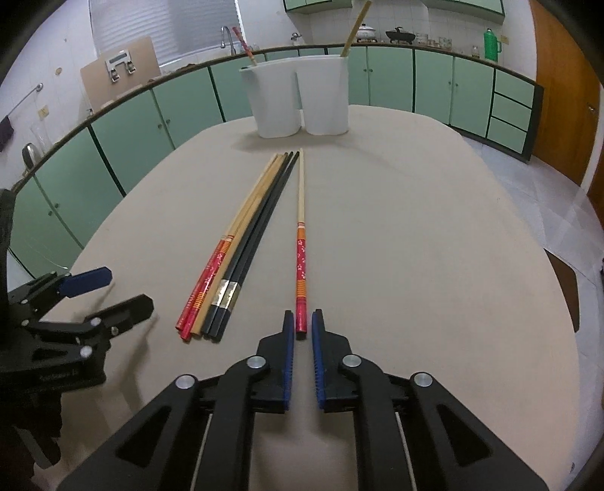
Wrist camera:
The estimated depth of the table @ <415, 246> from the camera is 142 millimetres.
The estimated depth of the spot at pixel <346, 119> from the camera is 271 millimetres.
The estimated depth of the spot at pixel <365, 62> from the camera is 1551 millimetres.
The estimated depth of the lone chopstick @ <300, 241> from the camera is 156 millimetres.
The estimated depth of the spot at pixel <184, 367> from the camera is 109 millimetres.
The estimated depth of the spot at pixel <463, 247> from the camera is 134 millimetres.
